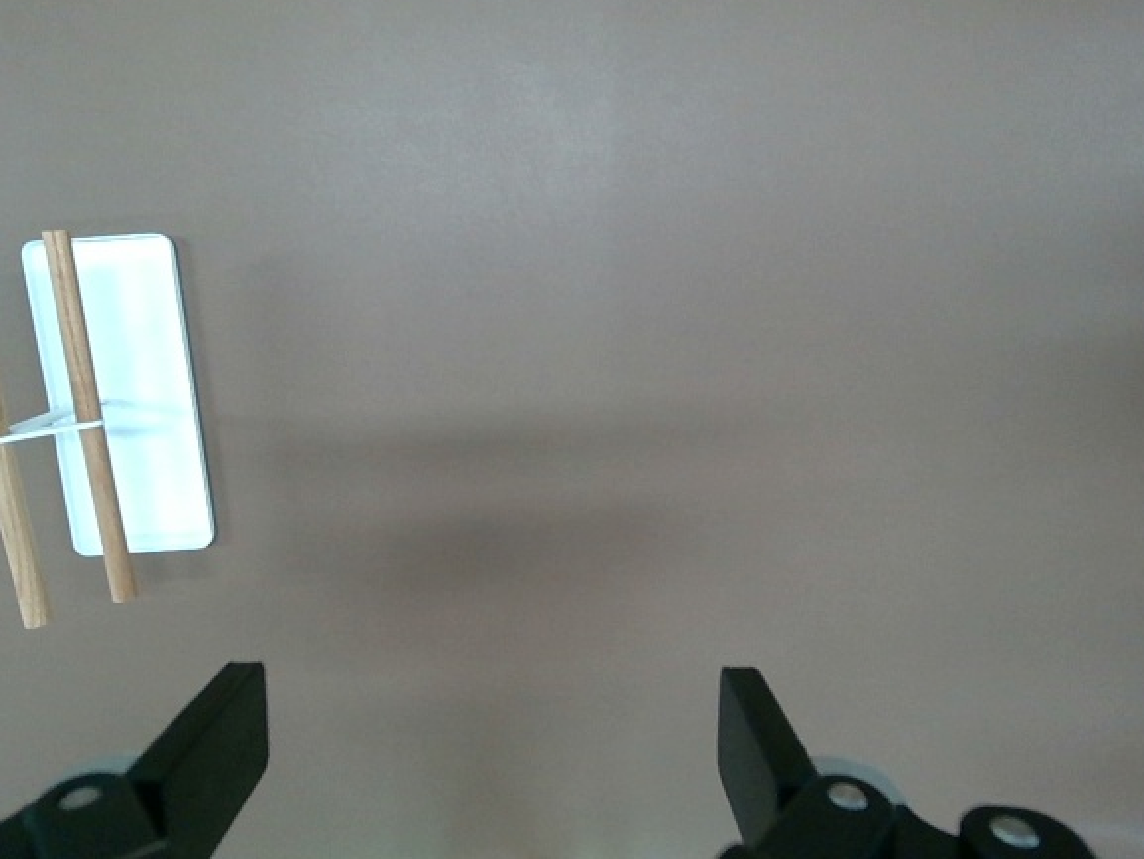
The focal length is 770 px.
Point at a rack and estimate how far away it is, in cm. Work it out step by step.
Position in the image: (94, 401)
Opposite edges: (51, 230), (128, 599)
Span in pixels = √((128 - 51)² + (599 - 230)²) = 377 px
True span ≈ 23.7 cm
Distance from the camera = focal length × true span / span in pixels = 770 × 23.7 / 377 = 48.4 cm
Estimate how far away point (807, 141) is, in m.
0.56
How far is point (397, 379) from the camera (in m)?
0.58
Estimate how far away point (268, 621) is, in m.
0.61
